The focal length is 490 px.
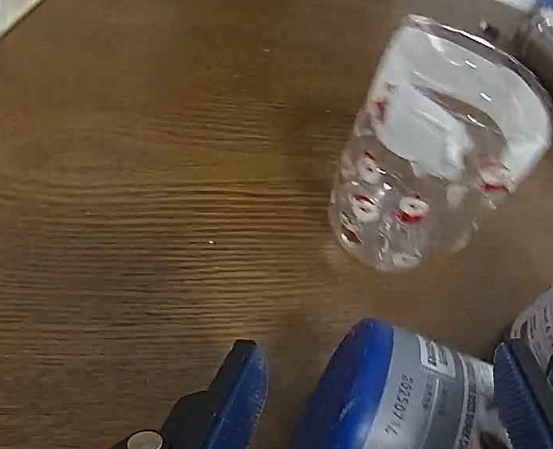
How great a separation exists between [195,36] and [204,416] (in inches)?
10.85

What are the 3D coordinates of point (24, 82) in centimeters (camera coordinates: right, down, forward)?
(-14.7, -7.8, 24.2)

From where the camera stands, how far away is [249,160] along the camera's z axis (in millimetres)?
247

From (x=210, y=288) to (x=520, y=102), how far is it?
14.8 cm

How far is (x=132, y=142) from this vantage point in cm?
23.6

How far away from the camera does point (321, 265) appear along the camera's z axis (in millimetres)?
218

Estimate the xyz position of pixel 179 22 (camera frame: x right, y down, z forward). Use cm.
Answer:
(-7.2, -13.8, 31.5)

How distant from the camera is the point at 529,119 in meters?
0.170

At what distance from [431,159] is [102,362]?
145mm

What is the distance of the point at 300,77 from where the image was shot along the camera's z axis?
1.008 ft

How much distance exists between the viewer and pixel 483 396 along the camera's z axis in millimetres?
119

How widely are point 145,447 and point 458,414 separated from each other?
0.262ft

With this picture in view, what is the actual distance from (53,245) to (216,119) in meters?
0.114

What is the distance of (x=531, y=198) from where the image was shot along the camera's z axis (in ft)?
0.960

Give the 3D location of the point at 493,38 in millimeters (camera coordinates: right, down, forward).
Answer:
(225, -204, 458)

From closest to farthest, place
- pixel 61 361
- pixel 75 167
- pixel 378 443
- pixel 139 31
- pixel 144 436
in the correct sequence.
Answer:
pixel 144 436 → pixel 378 443 → pixel 61 361 → pixel 75 167 → pixel 139 31

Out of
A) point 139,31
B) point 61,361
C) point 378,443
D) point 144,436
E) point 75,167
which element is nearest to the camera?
point 144,436

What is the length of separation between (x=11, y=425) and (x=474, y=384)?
0.503 ft

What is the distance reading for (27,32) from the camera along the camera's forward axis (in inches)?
10.59

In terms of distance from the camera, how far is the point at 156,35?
0.976 ft

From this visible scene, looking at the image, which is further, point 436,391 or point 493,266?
point 493,266

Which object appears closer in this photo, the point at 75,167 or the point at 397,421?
the point at 397,421

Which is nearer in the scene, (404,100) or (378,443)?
(378,443)
